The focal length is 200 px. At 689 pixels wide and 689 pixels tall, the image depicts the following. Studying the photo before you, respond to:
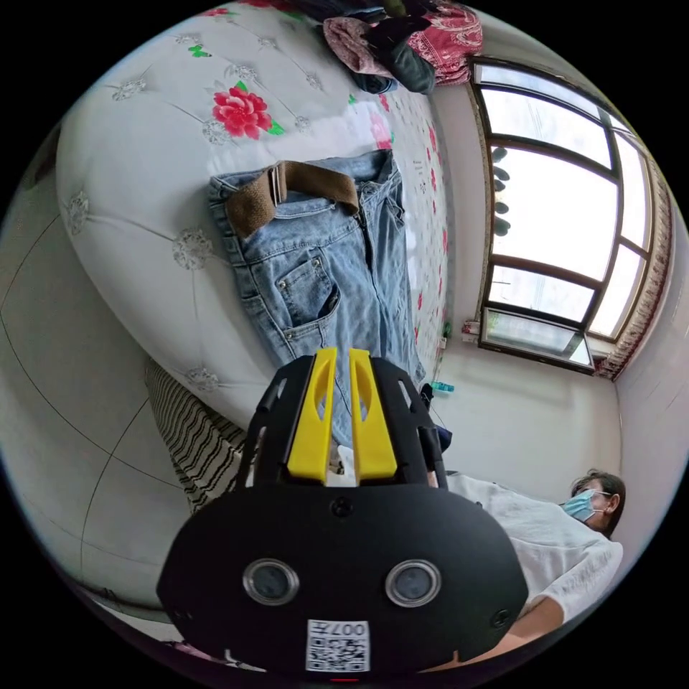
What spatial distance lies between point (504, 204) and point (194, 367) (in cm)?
244.1

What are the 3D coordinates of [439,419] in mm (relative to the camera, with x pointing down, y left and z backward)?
(703, -921, -1842)

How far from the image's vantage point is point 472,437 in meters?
1.600

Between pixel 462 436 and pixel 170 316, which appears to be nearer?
pixel 170 316

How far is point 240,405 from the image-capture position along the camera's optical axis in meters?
0.206

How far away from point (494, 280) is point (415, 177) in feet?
6.356

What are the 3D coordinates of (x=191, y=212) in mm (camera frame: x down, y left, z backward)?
(-112, 128, -112)

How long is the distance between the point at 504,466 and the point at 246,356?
7.034 ft

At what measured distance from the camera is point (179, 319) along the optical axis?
13.2cm

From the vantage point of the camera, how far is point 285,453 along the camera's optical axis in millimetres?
64

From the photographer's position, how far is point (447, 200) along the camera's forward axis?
1.324m

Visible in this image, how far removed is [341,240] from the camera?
0.260 meters

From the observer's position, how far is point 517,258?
5.060 ft

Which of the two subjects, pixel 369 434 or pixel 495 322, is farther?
pixel 495 322

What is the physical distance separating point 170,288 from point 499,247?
2.498 meters

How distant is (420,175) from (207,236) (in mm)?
943

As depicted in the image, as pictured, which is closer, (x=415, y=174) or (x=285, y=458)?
(x=285, y=458)

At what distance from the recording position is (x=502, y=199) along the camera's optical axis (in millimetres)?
1257

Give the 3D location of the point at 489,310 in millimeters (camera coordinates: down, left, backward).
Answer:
(-474, -1721, -2074)

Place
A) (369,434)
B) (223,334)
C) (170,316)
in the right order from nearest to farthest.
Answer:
(369,434), (170,316), (223,334)

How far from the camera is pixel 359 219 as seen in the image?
28.5 centimetres

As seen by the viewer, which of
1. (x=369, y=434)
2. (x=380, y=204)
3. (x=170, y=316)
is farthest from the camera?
(x=380, y=204)

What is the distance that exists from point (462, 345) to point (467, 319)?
0.343 metres
